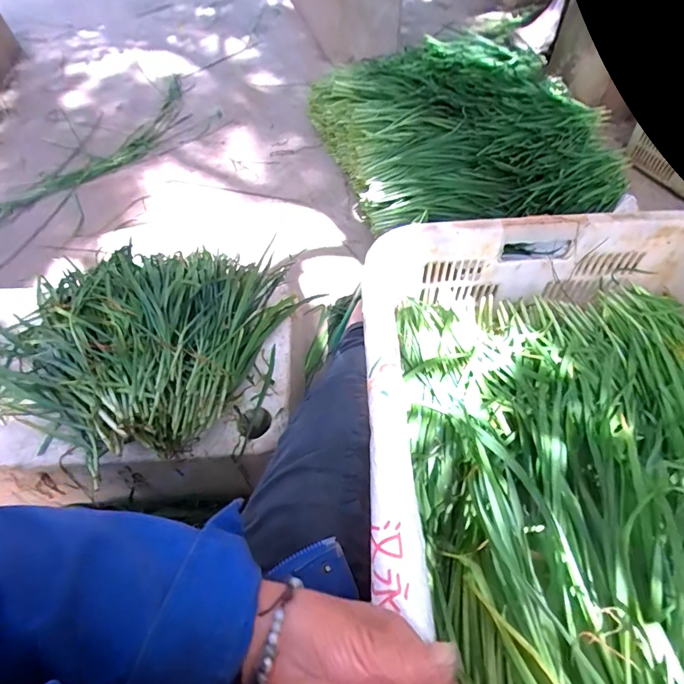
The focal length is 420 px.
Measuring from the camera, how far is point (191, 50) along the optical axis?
5.565 feet

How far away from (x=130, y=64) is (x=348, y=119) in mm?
840

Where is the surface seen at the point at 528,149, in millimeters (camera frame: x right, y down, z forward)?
(433, -447, 983)

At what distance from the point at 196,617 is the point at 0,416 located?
550 mm

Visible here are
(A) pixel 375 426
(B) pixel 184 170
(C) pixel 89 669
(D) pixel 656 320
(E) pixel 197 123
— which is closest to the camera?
(C) pixel 89 669

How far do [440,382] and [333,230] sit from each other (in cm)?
67.0

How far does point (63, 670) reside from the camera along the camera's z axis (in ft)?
0.732

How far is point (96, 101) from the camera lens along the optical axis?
1.293m

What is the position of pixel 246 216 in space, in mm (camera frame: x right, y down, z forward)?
(-264, -345, 1167)

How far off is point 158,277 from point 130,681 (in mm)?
642

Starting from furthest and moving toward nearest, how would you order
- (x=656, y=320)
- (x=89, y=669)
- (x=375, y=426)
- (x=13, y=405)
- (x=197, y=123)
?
(x=197, y=123)
(x=13, y=405)
(x=656, y=320)
(x=375, y=426)
(x=89, y=669)

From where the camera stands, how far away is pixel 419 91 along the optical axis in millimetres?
1086

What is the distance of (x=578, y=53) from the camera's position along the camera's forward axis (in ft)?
4.007

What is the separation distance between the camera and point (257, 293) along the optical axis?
2.384ft

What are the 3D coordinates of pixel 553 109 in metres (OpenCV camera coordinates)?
(0.534, -0.586, 1.067)

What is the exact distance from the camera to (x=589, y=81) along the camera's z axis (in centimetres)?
124.4

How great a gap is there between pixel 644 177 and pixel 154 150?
4.439ft

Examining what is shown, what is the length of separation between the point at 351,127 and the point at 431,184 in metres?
0.281

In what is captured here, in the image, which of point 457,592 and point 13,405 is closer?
point 457,592

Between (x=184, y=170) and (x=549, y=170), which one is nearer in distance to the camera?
(x=549, y=170)

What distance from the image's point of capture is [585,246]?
22.62 inches

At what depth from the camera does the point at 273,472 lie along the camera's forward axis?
1.442 feet

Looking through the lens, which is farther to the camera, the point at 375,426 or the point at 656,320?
the point at 656,320
